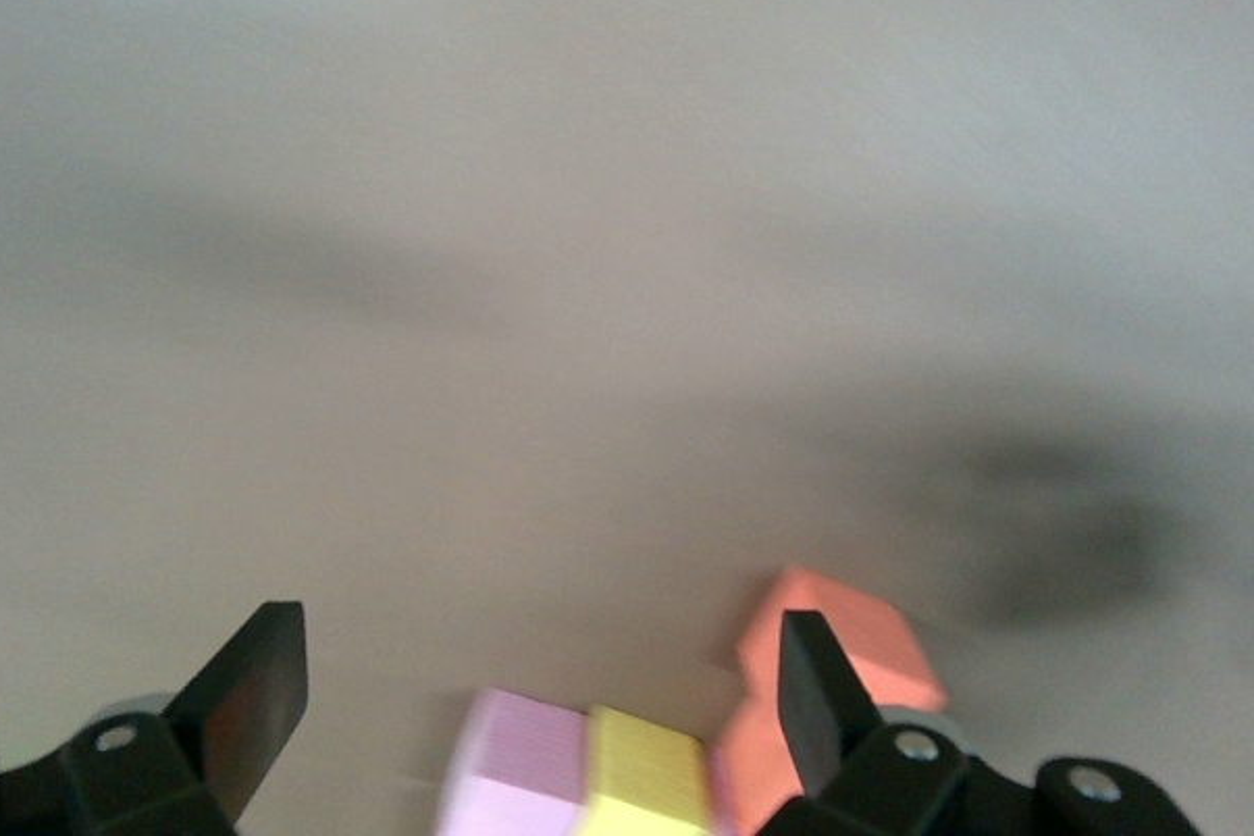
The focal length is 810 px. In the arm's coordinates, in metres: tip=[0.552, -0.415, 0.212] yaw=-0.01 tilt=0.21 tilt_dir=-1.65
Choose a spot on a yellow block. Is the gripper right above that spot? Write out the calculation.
Yellow block: at (645, 768)
Spot straight below the gripper: (579, 338)
Error right in the picture ≈ 0.030 m
Error up in the picture ≈ -0.231 m
Picture right, in the arm's axes = (cos(yaw), sin(yaw)) = (cos(-0.01), sin(-0.01)) = (1.000, -0.010)
Picture up, in the arm's axes = (-sin(yaw), cos(yaw)) = (0.010, 1.000)
Move = error right × picture right + error up × picture up = 0.030 × (1.000, -0.010) + (-0.231) × (0.010, 1.000) = (0.028, -0.231) m
Target = tip + move = (0.552, -0.415) + (0.028, -0.231) = (0.580, -0.646) m
Distance to move = √(0.028² + (-0.231)²) = 0.233 m
Lined up (within 0.02 m)? 0.233 ≥ 0.02, so no
